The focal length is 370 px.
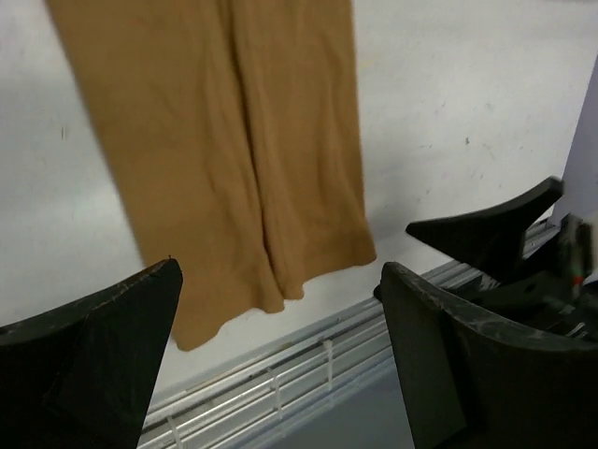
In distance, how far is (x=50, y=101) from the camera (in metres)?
0.19

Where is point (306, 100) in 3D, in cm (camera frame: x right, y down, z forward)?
(1.1, -9.2, 26.6)

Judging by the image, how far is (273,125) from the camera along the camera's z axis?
0.26 meters

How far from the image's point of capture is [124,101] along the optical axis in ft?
0.66

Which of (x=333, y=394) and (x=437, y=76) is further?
(x=333, y=394)

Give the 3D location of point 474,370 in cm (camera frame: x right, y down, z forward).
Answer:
(3.6, 2.8, 7.2)

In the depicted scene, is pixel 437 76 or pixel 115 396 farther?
pixel 437 76

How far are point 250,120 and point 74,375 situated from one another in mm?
196

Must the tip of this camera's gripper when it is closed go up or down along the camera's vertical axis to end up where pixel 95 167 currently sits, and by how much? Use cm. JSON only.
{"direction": "up", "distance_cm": 5.1}

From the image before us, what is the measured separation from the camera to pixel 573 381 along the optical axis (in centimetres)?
4.9

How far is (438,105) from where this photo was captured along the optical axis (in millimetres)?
351

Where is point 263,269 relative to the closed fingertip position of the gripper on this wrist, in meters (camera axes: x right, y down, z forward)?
(-0.016, 0.014, 0.121)

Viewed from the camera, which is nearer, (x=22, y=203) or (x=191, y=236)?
(x=22, y=203)

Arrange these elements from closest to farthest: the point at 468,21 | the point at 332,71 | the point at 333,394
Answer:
the point at 332,71, the point at 468,21, the point at 333,394

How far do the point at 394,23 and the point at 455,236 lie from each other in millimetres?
182

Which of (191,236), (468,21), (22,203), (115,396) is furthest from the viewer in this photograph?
(468,21)

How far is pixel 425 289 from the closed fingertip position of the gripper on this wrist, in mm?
61

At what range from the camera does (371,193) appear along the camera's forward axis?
34.0 centimetres

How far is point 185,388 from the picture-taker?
0.985 ft

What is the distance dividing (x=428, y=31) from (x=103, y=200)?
29.1 centimetres

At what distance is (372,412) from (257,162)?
1.320 feet

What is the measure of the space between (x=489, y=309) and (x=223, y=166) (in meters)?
0.19

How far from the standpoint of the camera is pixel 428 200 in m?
0.39

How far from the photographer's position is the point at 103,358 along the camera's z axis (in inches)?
3.63

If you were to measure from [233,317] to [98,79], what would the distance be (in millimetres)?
184

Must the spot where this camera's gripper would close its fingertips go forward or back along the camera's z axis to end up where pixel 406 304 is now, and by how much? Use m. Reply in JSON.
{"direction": "back", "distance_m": 0.035}

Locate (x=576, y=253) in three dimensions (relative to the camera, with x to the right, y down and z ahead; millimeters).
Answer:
(177, 15, 225)
